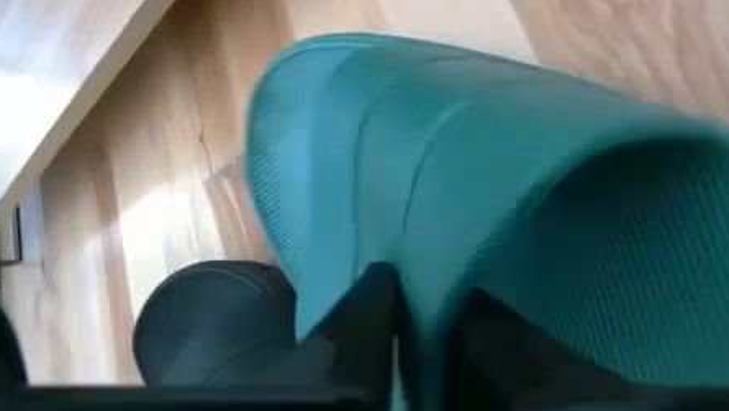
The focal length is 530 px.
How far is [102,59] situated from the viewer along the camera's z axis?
0.859ft

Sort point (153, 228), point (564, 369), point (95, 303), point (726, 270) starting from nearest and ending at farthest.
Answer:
point (564, 369) → point (726, 270) → point (153, 228) → point (95, 303)

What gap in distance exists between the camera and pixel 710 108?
133mm

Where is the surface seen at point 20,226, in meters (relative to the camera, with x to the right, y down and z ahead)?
(-0.280, 0.017, 0.428)

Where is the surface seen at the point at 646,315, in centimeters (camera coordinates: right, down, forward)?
(6.3, 2.4, 11.8)

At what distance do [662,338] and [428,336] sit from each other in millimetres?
63

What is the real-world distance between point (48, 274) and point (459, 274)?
1.296 ft

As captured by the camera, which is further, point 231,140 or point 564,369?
point 231,140

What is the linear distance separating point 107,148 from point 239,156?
0.137 metres

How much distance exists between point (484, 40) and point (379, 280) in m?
0.112

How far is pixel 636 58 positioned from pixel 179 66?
0.757 feet

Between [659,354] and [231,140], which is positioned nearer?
[659,354]

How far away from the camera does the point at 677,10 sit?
0.138 m

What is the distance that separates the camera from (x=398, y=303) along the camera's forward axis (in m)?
0.089

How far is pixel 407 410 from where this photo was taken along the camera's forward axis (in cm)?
9.0

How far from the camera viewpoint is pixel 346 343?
0.069 metres

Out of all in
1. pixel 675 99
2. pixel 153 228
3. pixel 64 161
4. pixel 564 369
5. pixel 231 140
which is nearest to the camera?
pixel 564 369

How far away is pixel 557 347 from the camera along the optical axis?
0.221ft

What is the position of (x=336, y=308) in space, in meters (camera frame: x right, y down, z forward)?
(-0.004, 0.016, 0.081)

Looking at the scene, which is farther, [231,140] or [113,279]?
[113,279]

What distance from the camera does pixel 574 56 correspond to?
155 millimetres

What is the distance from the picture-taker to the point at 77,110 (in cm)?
28.8
